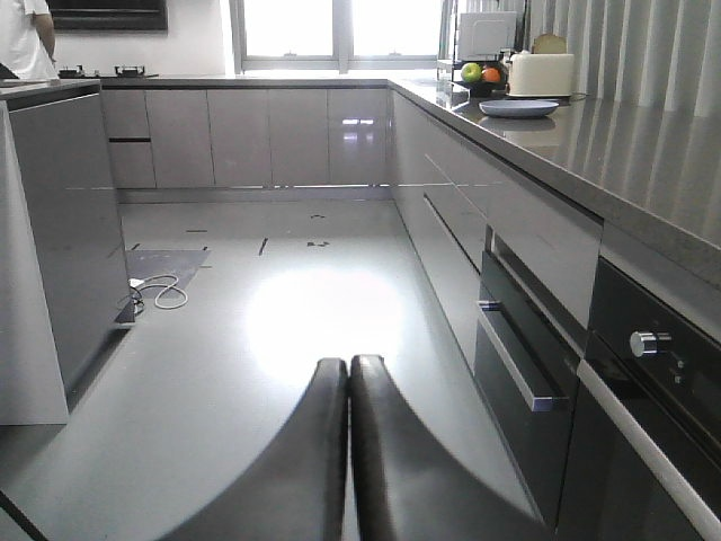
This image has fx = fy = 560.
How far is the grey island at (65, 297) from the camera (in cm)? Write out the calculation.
True size ≈ 98.9 cm
Edges: (65, 81), (65, 420)
Size in pixels = 420 − 81 = 339 px
Depth = focal length × true size ÷ size in pixels = 560 × 98.9 ÷ 339 = 163.4 cm
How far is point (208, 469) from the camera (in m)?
1.408
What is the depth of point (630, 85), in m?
1.884
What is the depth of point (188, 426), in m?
1.575
